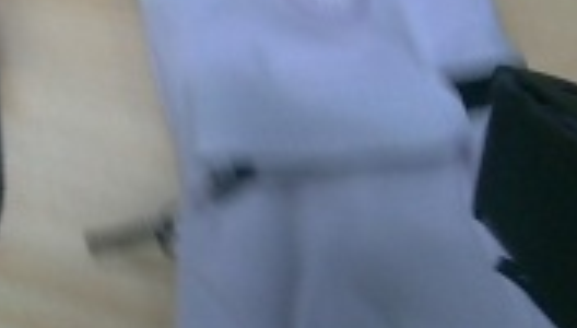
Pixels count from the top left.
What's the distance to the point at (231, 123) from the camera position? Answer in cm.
18.2 centimeters

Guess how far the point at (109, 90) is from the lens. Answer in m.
0.225 meters

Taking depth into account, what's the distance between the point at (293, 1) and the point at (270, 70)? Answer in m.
0.023 meters

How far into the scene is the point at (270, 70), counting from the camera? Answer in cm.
19.0 centimeters

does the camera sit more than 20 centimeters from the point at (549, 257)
no

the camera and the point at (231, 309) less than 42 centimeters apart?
yes

